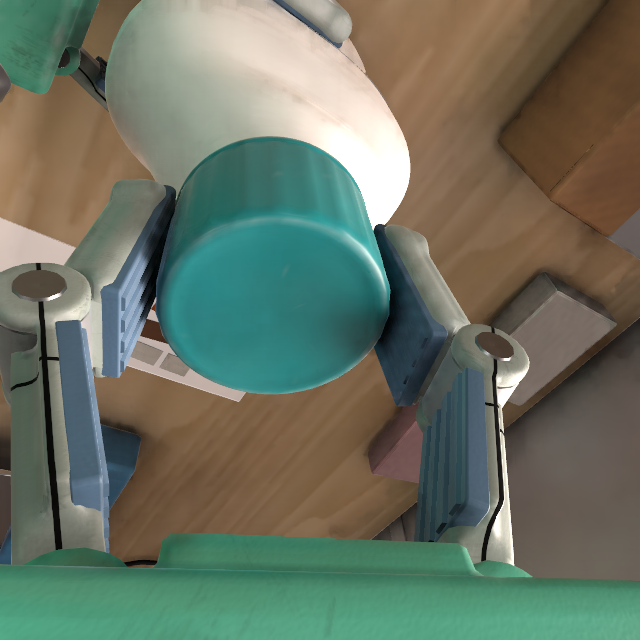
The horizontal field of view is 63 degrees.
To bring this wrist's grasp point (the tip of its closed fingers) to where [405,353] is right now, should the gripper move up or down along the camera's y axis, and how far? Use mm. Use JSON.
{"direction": "down", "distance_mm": 20}

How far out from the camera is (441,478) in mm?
85

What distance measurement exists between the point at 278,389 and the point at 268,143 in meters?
0.056

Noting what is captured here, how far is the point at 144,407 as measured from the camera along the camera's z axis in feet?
1.669

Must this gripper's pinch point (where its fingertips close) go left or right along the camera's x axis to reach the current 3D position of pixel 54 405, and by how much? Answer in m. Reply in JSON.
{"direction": "left", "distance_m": 0.023}

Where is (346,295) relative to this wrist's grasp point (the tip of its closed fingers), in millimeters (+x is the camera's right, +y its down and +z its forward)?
(17, 8, -19)

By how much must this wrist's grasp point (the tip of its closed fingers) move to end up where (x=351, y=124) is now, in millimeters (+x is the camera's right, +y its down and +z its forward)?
(21, -47, 35)

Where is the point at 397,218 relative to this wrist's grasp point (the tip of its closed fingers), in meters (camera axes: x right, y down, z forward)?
(0.070, -0.064, 0.275)

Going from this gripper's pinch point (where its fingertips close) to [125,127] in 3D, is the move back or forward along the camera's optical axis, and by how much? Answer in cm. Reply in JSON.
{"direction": "forward", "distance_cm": 3.4}

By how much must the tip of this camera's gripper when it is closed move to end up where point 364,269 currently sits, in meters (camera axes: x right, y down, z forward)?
(0.020, 0.003, -0.023)

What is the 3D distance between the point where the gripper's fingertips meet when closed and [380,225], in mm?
29

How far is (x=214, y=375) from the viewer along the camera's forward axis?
118 mm

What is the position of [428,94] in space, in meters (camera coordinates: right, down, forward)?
(0.071, -0.147, 0.344)

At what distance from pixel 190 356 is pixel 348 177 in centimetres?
5.5

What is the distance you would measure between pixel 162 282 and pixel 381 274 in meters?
0.043

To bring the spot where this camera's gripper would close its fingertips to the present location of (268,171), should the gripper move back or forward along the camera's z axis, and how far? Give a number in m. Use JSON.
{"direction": "back", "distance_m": 0.019}

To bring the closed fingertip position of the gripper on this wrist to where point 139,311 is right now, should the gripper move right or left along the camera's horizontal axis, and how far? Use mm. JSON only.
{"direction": "left", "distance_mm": 25}

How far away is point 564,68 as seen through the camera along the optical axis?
33.0 centimetres

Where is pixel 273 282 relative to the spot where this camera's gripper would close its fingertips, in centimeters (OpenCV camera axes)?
(0.2, 0.5, -2.3)

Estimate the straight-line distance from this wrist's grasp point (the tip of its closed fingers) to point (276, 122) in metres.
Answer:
0.036
